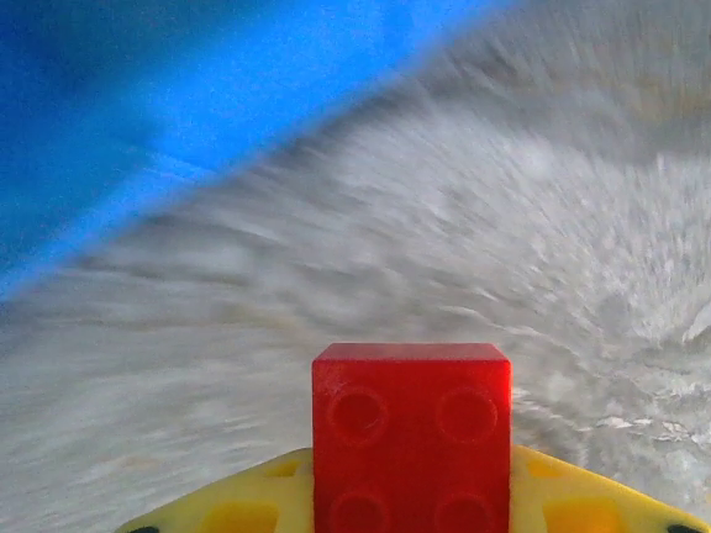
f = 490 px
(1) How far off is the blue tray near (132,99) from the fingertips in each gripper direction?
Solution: Left by 9.3 centimeters, up by 6.2 centimeters, forward by 10.5 centimeters.
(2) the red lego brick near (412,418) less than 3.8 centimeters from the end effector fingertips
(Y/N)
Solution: Y.
